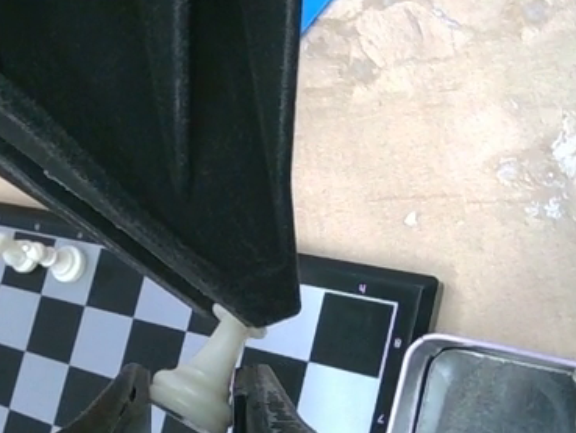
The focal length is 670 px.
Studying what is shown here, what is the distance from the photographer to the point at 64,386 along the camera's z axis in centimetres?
33.2

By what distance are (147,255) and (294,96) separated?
43mm

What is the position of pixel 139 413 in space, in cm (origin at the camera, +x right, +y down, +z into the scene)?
(-2.6, 3.4, 11.2)

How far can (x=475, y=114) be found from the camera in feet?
1.03

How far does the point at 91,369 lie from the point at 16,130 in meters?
0.25

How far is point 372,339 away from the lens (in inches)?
11.17

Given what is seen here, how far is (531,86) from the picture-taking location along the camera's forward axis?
0.31 metres

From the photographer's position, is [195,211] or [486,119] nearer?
[195,211]

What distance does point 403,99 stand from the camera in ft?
1.08

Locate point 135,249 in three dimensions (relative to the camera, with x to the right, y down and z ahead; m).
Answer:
(-0.031, 0.007, 0.133)

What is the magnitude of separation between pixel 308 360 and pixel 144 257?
6.70 inches

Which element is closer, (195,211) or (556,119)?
(195,211)

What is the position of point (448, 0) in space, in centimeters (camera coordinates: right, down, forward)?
(7.6, -10.2, 33.4)

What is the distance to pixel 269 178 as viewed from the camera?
0.13 meters

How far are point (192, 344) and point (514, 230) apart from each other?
15.2cm

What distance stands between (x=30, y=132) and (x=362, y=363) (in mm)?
210

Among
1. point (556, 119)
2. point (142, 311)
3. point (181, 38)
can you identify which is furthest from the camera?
point (142, 311)

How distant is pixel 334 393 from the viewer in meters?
0.28

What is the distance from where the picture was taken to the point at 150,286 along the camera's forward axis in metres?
0.33

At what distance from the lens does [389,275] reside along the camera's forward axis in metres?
0.29

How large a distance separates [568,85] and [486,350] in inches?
4.81

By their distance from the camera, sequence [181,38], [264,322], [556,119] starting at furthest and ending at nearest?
[556,119] → [264,322] → [181,38]

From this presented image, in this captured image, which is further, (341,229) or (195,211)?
(341,229)
